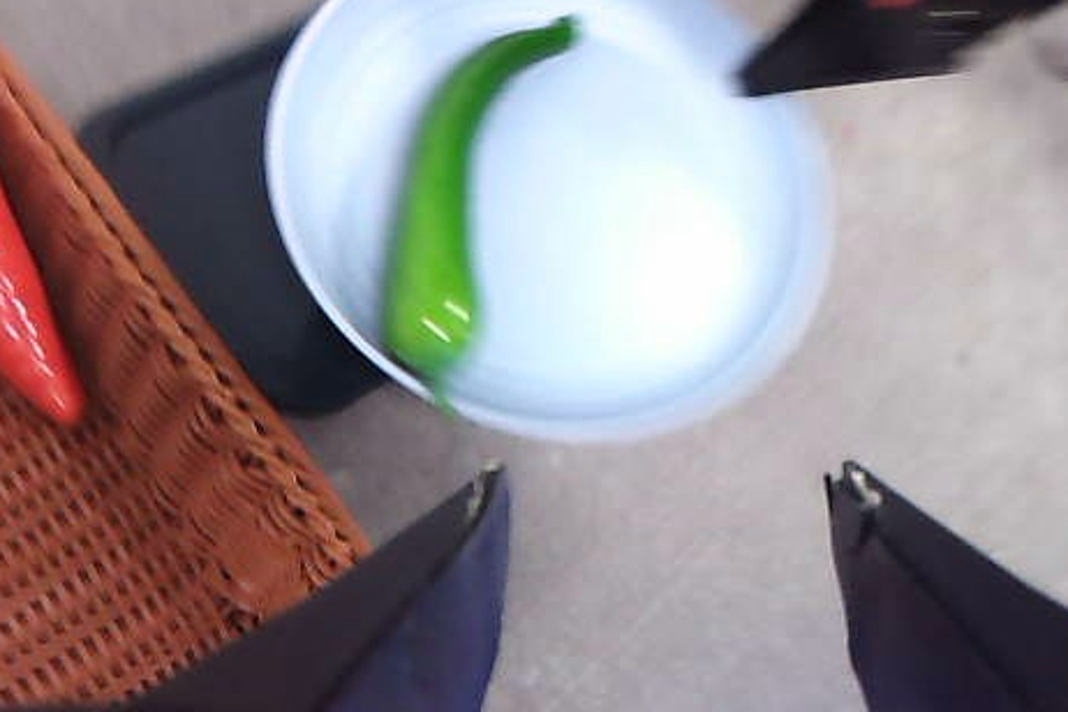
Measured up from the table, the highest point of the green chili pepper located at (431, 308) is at 87 mm.
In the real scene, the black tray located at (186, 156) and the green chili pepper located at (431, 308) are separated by 160 mm, point to point.
